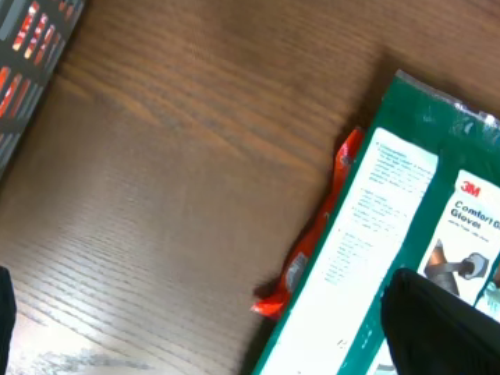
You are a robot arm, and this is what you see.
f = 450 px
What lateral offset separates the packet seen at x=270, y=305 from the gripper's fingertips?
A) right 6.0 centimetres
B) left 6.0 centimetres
A
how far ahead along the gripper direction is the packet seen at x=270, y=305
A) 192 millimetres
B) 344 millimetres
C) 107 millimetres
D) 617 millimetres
A
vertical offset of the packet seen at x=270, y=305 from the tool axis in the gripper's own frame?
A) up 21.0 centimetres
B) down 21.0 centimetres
B
